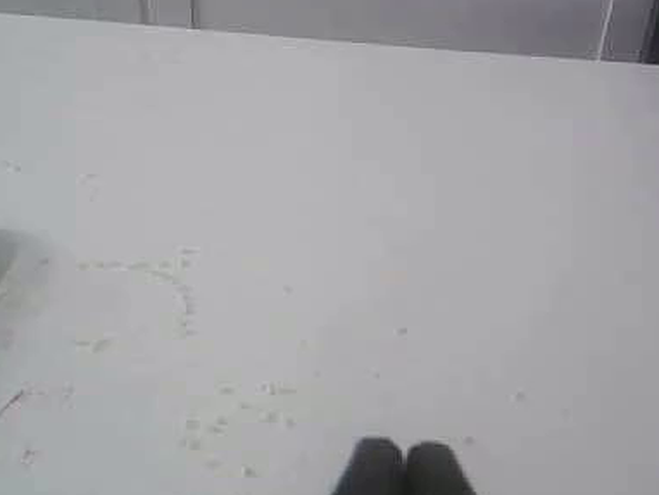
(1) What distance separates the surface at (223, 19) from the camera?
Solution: Looks like 1263 mm.
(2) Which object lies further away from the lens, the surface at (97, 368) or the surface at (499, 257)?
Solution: The surface at (499, 257) is further away.
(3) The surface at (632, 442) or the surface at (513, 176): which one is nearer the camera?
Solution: The nearer one is the surface at (632, 442).
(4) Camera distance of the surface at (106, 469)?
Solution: The depth is 337 mm.
